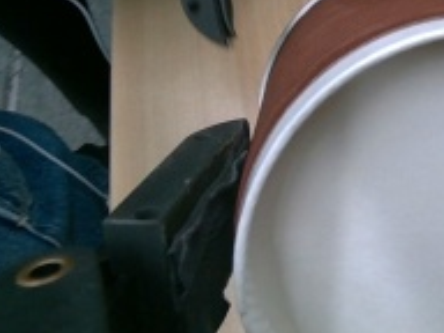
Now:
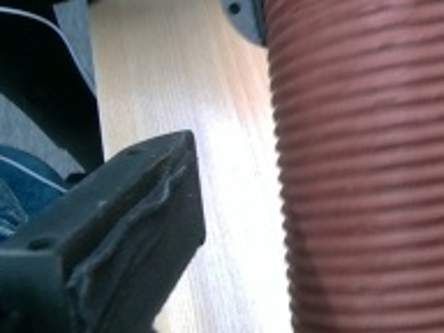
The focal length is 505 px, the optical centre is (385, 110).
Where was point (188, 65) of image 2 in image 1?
[205, 60]
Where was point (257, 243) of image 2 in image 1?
hidden
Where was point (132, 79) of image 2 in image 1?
[147, 68]
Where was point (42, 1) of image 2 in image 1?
out of view
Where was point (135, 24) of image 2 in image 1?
[158, 10]
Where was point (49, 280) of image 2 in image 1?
on the gripper
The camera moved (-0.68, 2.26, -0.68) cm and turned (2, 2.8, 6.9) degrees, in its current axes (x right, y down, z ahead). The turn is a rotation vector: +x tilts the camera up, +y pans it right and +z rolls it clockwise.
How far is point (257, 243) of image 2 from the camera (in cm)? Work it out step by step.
Same point in image 1: hidden, so can't triangulate
Depth by eye: about 26.3 cm
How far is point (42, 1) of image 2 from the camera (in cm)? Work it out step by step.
Same point in image 1: out of view, so can't triangulate
Depth by eye: about 33.3 cm
